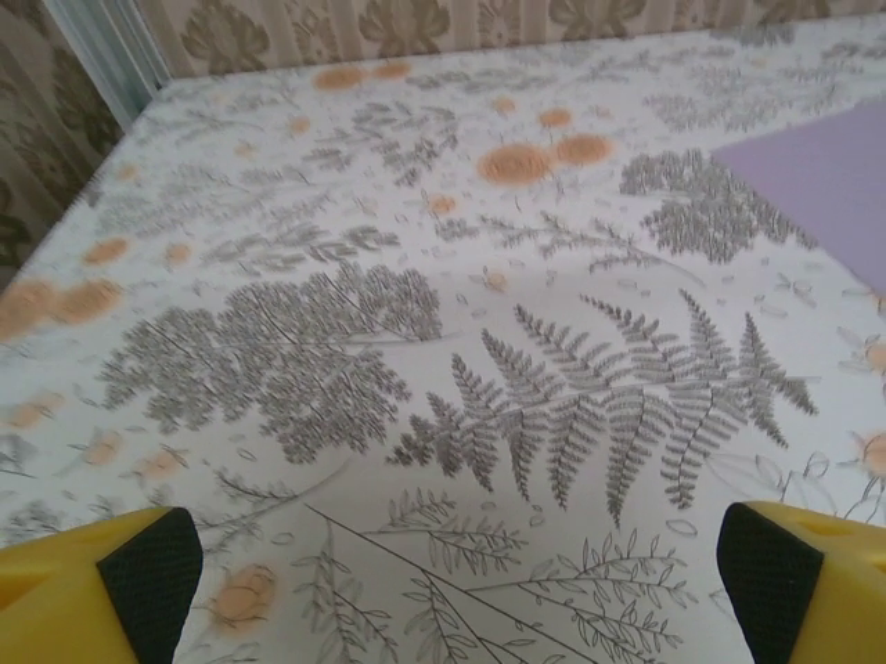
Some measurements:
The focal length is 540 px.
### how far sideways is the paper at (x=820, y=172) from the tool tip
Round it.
right 0.19 m

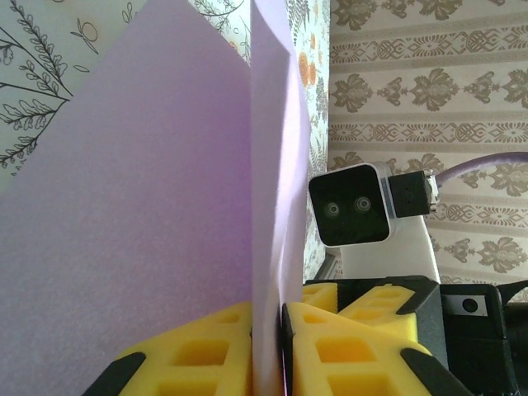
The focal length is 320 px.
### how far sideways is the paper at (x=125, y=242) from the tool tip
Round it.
left 0.06 m

